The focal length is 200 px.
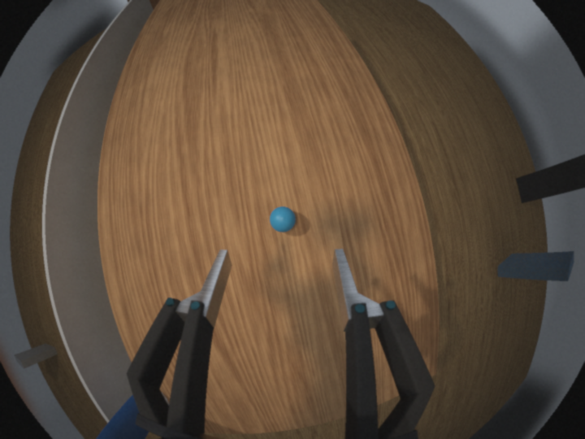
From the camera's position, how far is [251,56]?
37.1 centimetres

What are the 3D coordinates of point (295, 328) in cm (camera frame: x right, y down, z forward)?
(0.5, 18.5, 31.1)

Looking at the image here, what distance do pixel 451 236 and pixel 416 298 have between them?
134.6 centimetres

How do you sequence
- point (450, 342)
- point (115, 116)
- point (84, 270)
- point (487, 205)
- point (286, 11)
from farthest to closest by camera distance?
point (487, 205) → point (450, 342) → point (286, 11) → point (115, 116) → point (84, 270)

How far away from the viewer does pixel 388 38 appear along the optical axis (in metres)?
1.492

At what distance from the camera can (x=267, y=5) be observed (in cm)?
41.2

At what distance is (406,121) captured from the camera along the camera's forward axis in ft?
4.343

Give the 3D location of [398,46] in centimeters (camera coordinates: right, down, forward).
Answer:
(121.5, -197.9, 148.3)

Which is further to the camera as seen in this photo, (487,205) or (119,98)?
(487,205)

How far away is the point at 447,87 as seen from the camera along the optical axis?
1.468 meters

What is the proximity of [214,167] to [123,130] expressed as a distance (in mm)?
291

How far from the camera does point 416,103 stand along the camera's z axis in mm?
1366

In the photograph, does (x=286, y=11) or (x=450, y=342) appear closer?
(x=286, y=11)

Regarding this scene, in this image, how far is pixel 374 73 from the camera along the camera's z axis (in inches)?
53.87

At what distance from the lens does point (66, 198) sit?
0.262m

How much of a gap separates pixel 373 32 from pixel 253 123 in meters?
2.478

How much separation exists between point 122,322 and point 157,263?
0.592 ft
